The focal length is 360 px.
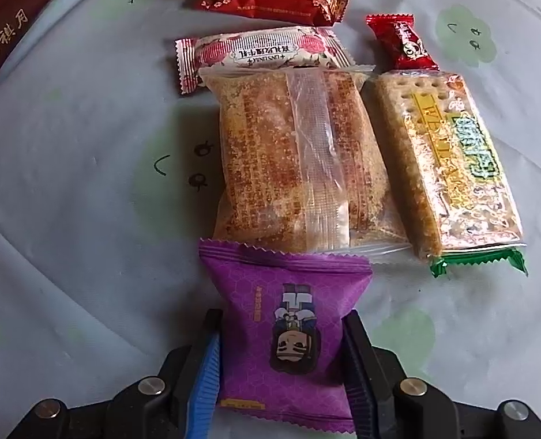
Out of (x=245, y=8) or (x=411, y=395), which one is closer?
(x=411, y=395)

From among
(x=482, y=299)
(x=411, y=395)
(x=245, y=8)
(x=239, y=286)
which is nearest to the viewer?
(x=411, y=395)

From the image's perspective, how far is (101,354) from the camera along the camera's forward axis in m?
0.118

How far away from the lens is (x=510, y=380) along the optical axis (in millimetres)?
114

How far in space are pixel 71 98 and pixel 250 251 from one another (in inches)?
5.19

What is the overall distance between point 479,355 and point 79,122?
0.690 ft

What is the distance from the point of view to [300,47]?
153 mm

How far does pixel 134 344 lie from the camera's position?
0.394 ft

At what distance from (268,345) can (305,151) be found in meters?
0.068

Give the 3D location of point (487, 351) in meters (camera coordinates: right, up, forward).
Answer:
(0.089, -0.054, 0.120)

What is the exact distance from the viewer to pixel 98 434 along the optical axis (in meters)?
0.063

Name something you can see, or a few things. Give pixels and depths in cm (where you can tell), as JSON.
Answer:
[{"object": "small red candy", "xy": [401, 44], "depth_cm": 15.7}, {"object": "clear-wrapped crispy cake", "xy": [301, 156]}, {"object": "purple snack packet", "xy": [289, 330], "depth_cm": 10.0}, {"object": "pink-white bar", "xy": [260, 52], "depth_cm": 15.1}, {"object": "green cracker pack", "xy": [451, 163], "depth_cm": 12.8}]

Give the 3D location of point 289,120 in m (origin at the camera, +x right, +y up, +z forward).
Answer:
(0.007, 0.037, 0.128)

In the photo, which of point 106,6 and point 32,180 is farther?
point 106,6

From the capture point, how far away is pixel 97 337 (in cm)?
12.0

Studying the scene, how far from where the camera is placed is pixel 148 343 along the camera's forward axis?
0.121 m

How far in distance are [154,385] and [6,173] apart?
140mm

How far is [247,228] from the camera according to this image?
121 mm
